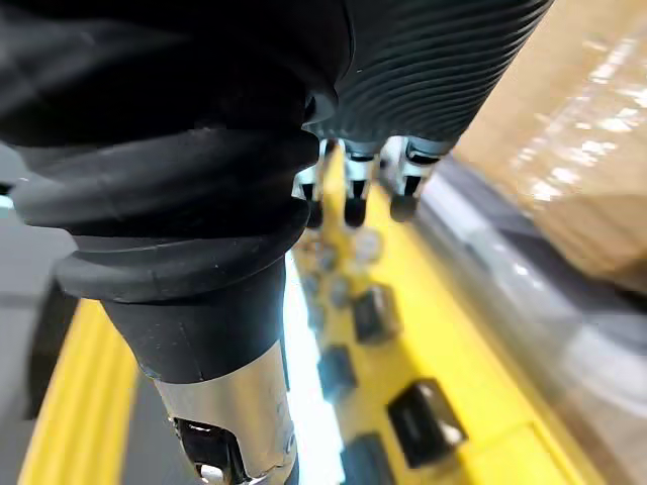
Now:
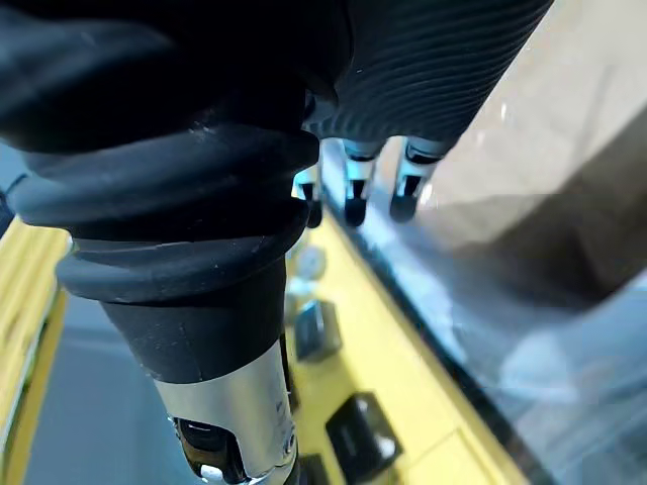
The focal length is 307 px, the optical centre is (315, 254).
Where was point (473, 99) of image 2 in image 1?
on the gripper
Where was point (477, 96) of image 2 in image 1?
on the gripper
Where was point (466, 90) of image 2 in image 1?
on the gripper
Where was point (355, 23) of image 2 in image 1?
on the gripper
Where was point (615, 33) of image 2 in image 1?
out of view
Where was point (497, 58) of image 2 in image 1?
on the gripper
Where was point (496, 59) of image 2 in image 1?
on the gripper
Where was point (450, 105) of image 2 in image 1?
on the gripper
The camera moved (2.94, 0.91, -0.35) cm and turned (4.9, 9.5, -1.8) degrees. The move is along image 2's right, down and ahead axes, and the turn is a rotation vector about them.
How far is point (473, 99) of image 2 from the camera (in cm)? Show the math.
In image 1: it moves with the camera, so can't triangulate
Estimated depth ≈ 8.9 cm
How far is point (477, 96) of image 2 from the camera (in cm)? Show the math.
In image 1: it moves with the camera, so can't triangulate
Estimated depth ≈ 8.9 cm
